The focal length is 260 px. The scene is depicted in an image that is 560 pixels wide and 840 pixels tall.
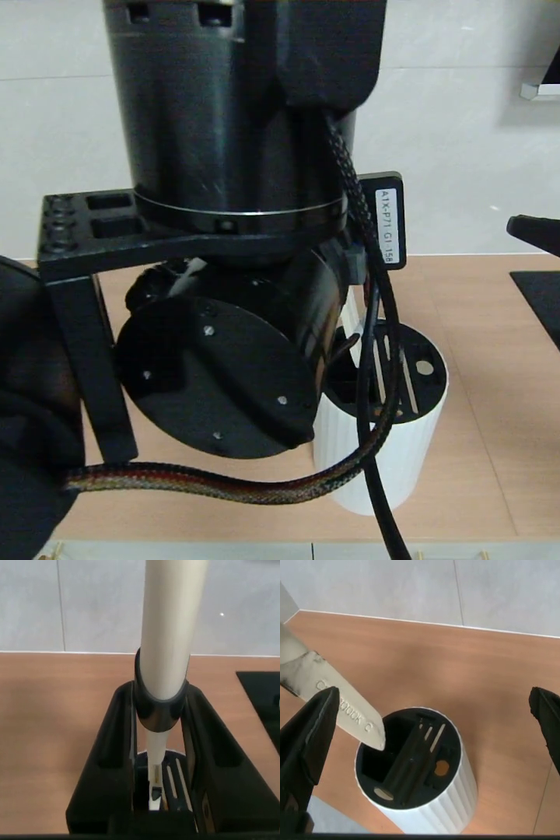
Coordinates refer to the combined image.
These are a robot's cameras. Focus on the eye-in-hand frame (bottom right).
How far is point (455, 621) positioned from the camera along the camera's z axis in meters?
0.743

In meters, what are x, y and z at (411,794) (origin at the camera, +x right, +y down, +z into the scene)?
(-0.011, 0.114, 0.306)

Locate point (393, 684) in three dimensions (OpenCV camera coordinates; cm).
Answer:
(-7.3, -4.5, 71.3)

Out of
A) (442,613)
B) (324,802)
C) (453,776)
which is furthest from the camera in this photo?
(442,613)

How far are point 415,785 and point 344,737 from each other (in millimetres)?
372

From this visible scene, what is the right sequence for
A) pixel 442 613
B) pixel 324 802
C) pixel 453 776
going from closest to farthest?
pixel 453 776
pixel 324 802
pixel 442 613

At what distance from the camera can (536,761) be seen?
0.484 metres

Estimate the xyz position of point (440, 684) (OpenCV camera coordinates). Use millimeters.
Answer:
(54, -42, 666)

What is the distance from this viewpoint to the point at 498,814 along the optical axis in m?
0.444

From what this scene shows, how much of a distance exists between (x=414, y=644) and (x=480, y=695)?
294mm

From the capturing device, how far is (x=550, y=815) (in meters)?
0.424

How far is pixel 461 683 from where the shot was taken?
2.133 ft

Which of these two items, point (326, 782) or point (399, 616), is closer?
point (326, 782)

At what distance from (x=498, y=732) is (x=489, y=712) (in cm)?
5.5

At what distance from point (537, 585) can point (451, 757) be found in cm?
44.8

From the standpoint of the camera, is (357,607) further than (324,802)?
Yes

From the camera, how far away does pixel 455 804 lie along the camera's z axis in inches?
13.25

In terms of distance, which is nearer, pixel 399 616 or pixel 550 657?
pixel 550 657

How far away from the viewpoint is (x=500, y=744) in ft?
1.718

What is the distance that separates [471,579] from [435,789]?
0.514m

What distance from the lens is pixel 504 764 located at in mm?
496

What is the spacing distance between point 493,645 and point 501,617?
76mm

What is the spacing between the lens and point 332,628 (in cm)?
99.4
